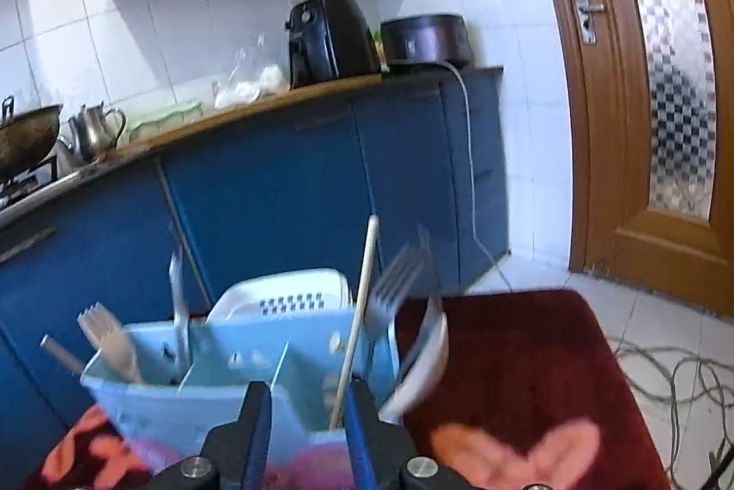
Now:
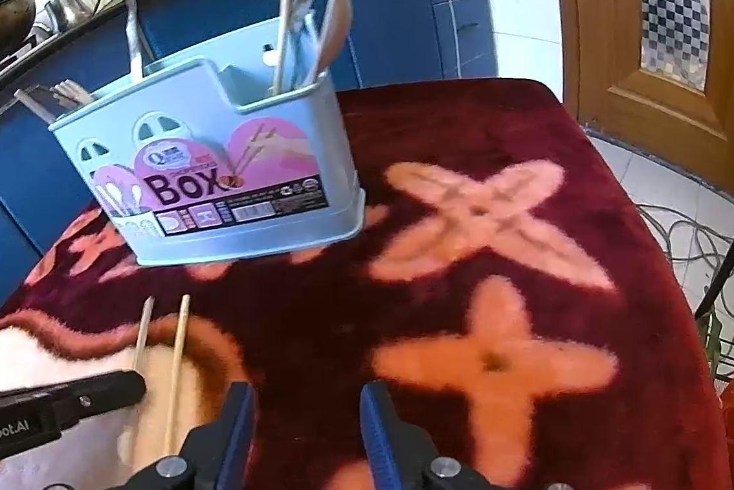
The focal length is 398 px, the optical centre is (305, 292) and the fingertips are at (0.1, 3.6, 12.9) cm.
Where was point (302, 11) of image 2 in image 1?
[377, 307]
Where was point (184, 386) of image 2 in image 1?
out of view
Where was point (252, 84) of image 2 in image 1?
[316, 370]
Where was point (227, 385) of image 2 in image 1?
out of view
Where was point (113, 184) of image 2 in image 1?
[156, 454]
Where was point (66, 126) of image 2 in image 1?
[106, 394]
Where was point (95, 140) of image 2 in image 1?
[139, 413]
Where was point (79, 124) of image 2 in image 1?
[122, 398]
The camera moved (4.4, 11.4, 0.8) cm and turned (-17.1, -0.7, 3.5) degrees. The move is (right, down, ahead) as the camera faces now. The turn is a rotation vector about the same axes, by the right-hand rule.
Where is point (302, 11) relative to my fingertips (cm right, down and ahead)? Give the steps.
Match in image 1: (377, 307)
Lens distortion: too large to triangulate
Depth ≈ 19.4 cm
Right of the camera ≈ -0.2 cm
Down from the camera ≈ -16.7 cm
From the fingertips = (right, down, depth) - fingertips = (-0.2, -16.7, 19.4) - (0.1, 3.6, 12.9) = (-0.3, -20.3, 6.5) cm
Would closing now pinch that exact spot? no
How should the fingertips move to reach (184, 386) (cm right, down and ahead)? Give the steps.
Match in image 1: out of view, so can't triangulate
Depth ≈ 20.3 cm
Right of the camera ≈ -6.5 cm
Down from the camera ≈ 5.1 cm
From the fingertips = (right, down, depth) - fingertips = (-6.5, 5.1, 20.3) - (0.1, 3.6, 12.9) = (-6.6, 1.5, 7.4) cm
Would closing now pinch that exact spot? no
